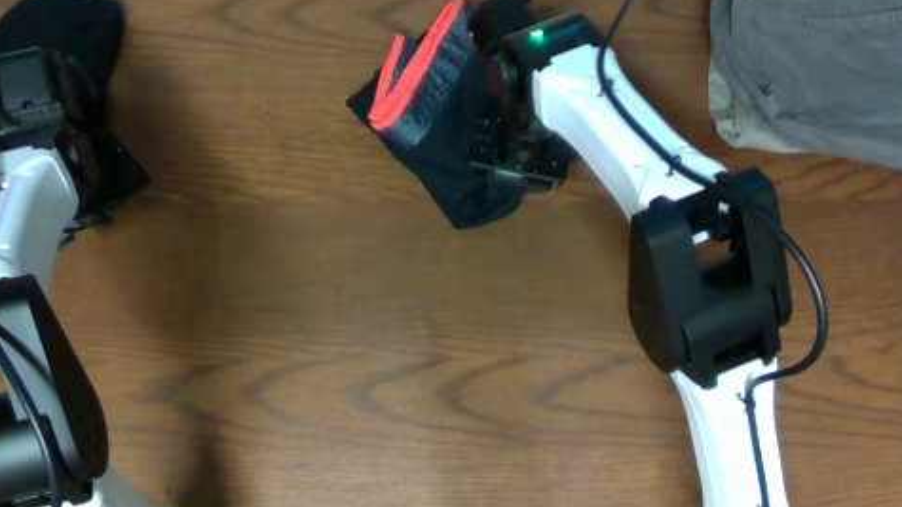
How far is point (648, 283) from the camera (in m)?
0.579
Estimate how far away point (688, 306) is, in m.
0.566
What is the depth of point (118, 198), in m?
0.827
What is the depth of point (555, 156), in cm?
86.8
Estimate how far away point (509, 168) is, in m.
0.860
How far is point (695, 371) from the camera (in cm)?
58.8
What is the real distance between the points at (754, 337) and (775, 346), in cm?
1.6
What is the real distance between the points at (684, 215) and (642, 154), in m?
0.066
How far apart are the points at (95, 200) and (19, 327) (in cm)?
34.2
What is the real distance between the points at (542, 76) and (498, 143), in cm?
17.9
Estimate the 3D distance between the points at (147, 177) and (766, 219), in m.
0.572
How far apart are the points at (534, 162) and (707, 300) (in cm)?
31.9
